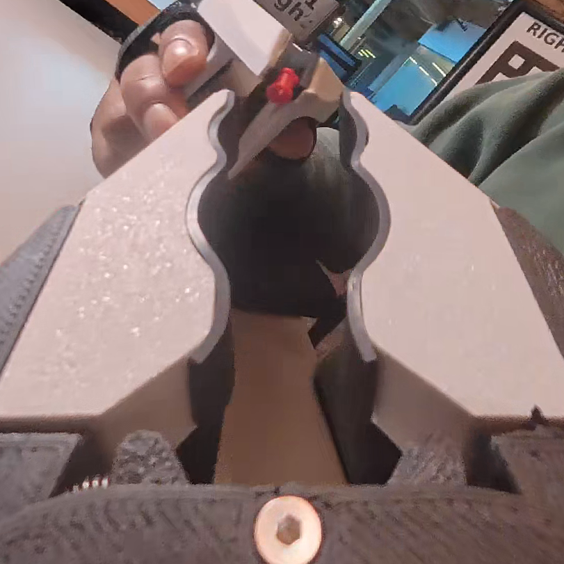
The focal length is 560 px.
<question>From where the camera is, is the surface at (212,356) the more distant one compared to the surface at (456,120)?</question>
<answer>no</answer>
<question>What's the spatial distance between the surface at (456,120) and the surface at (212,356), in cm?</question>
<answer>~39.4 centimeters</answer>
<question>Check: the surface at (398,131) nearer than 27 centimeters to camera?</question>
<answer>yes</answer>
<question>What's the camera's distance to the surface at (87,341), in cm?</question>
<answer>~7.6 centimeters</answer>
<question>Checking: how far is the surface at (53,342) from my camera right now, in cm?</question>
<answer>~7.6 centimeters</answer>
